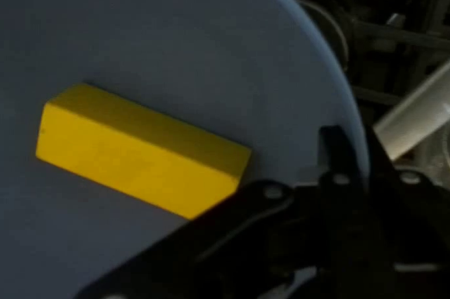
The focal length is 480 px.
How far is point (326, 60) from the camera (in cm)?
14.2
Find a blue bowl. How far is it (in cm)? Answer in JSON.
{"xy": [119, 39], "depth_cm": 20.5}
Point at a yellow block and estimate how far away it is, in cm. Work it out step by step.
Position in the image: (142, 151)
Opposite edges: (122, 192), (155, 112)
Size in the image = √((155 − 122)² + (192 − 112)²) = 87 px
Physical size ≈ 3.8 cm
Distance = focal length × physical size ÷ size in the image = 480 × 3.8 ÷ 87 = 21.0 cm
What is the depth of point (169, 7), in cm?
18.4
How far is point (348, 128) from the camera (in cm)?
15.2
